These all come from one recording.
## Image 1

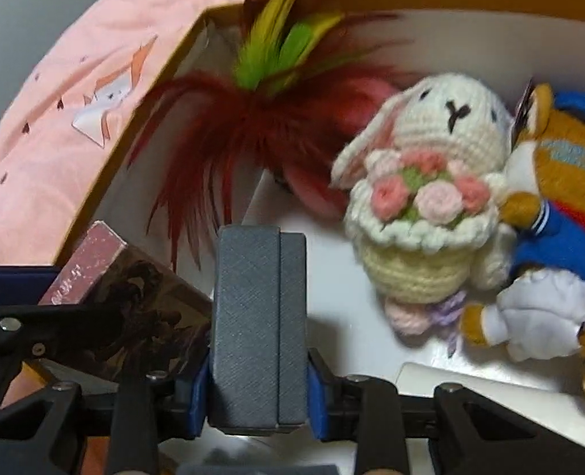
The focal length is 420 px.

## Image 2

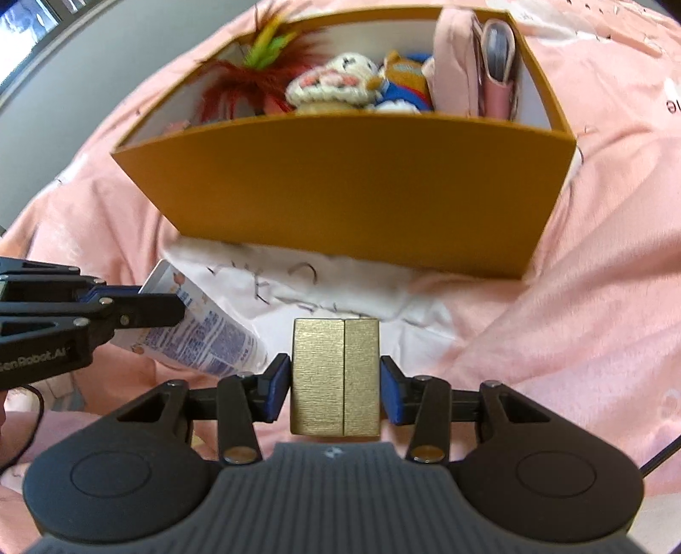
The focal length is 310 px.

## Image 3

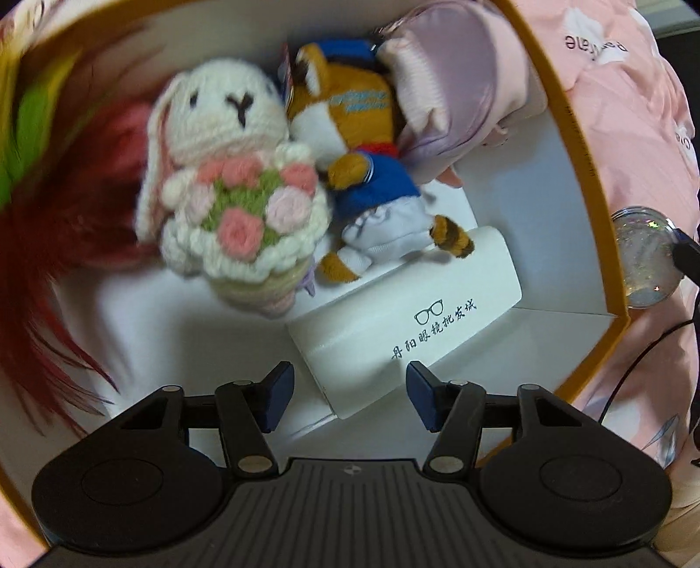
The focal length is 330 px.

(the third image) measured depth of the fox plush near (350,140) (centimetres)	12
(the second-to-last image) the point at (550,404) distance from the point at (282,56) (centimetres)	36
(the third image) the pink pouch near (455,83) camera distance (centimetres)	11
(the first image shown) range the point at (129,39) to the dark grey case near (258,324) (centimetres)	39
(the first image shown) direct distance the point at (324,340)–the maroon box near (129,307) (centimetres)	11
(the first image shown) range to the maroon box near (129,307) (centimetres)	15
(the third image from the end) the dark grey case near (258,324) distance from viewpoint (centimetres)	13
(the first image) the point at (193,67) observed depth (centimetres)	22
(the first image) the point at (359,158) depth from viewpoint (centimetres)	20
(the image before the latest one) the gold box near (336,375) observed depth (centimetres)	13
